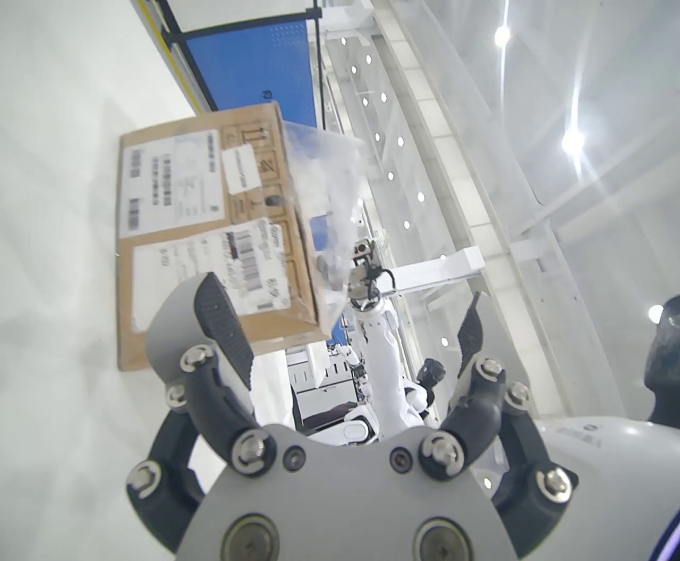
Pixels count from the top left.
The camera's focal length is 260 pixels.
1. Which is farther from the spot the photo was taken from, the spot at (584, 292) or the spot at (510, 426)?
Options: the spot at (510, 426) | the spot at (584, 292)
the spot at (584, 292)
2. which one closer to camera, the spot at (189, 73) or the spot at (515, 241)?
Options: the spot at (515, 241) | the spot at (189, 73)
the spot at (189, 73)
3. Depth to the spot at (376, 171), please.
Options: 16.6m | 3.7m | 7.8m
7.8m
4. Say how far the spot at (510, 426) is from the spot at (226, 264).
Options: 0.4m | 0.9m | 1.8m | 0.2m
0.2m
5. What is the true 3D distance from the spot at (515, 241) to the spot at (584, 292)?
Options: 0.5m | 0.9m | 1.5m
1.5m
